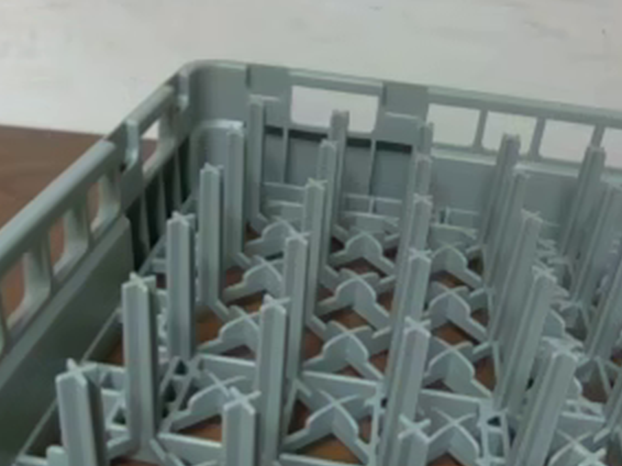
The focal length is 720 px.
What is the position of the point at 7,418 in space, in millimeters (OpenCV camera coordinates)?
(-118, 73, 278)

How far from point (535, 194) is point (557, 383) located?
240 mm

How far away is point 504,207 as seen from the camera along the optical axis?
45.4 cm

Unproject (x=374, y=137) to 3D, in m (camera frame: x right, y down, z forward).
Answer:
(0.044, -0.065, 0.489)

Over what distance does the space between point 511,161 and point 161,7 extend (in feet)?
0.969

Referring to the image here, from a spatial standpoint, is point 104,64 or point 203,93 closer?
point 203,93

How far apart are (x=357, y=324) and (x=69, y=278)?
158 mm

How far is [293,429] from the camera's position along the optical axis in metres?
0.323

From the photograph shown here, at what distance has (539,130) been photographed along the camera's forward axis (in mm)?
469

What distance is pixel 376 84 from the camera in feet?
1.561

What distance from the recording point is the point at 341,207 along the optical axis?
0.500 meters

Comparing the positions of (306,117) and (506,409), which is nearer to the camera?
(506,409)

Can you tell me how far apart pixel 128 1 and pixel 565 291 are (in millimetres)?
389

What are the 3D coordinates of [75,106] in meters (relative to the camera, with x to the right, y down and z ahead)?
(-0.196, -0.105, 0.603)

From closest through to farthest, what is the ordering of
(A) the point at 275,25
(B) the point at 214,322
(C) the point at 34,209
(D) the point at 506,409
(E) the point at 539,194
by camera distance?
(C) the point at 34,209 < (D) the point at 506,409 < (B) the point at 214,322 < (E) the point at 539,194 < (A) the point at 275,25

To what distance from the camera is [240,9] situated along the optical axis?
0.560 metres

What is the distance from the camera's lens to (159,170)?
41.9 centimetres

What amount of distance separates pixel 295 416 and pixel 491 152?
248 mm

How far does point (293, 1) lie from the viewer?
55.5 cm

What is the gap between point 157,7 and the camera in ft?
1.845

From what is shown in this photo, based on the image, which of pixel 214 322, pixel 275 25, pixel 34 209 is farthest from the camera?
pixel 275 25

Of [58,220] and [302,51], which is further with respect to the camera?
[302,51]

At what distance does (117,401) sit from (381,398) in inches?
4.78
